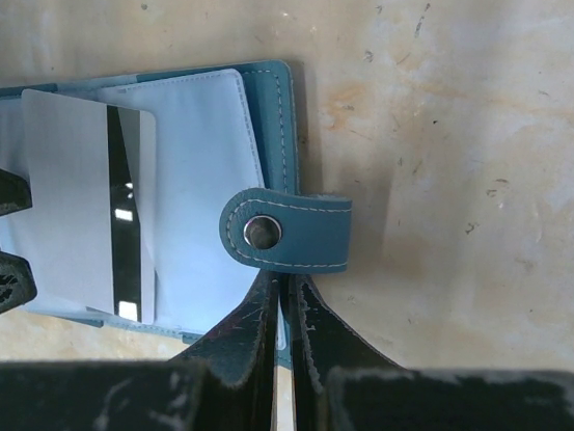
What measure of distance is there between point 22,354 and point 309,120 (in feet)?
0.694

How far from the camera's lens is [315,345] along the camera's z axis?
82 millimetres

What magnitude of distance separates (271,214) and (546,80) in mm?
75

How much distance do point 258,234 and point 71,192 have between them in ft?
0.306

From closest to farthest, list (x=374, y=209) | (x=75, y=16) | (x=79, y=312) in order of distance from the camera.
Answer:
(x=374, y=209)
(x=75, y=16)
(x=79, y=312)

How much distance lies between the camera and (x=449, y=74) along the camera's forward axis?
4.54 inches

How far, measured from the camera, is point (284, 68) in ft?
0.416

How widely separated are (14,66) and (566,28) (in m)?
0.195

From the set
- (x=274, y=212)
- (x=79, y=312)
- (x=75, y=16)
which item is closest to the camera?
(x=274, y=212)

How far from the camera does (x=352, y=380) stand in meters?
0.033

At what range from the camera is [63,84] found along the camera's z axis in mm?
173

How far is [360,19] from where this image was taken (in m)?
0.121

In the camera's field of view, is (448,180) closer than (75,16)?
Yes

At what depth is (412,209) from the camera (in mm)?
130

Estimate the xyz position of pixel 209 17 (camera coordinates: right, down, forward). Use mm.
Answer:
(-24, -62, 140)

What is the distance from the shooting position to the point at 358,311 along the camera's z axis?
147 mm

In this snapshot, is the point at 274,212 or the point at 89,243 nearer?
the point at 274,212

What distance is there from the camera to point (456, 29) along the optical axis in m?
0.112

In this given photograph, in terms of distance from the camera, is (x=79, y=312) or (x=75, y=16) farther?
(x=79, y=312)

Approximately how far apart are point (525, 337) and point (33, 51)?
0.659 feet

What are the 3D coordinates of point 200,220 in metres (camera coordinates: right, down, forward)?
(-0.029, 0.002, 0.155)

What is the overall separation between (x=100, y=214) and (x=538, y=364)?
0.154 metres

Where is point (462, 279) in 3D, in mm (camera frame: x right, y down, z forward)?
(51, 19, 130)
